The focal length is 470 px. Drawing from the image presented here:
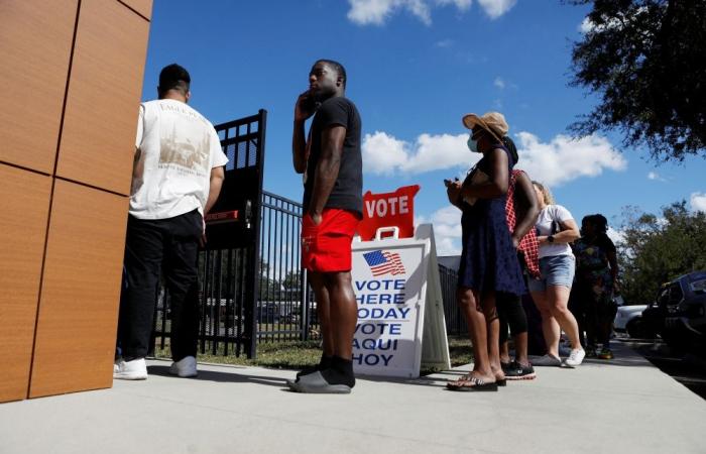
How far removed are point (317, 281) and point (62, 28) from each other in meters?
1.86

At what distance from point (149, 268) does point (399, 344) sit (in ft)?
6.58

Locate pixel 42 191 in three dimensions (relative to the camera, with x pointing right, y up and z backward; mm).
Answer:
(-1444, 167, -2188)

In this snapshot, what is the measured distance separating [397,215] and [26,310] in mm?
3054

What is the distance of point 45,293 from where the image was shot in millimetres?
2170

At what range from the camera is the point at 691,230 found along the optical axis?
125 feet

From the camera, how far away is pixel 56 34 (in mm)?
2281

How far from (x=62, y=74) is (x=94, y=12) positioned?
42cm

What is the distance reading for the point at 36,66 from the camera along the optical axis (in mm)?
2189

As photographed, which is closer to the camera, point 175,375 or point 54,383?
point 54,383

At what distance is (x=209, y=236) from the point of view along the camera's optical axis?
5371 mm

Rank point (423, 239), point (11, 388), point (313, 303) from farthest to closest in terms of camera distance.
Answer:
point (313, 303), point (423, 239), point (11, 388)

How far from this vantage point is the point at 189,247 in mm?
3236

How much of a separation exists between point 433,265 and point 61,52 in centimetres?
305

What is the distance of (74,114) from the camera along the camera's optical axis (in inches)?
92.1

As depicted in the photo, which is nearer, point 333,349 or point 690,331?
point 333,349

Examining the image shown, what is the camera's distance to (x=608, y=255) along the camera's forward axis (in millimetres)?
6148

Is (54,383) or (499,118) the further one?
(499,118)

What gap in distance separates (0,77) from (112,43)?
66cm

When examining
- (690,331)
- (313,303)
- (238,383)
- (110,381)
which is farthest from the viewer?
(313,303)

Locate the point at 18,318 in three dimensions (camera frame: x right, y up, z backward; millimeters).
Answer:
(-1461, -399, -2053)

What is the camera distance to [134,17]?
8.84 feet

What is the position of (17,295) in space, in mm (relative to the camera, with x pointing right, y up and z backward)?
(-1466, -298, -2053)
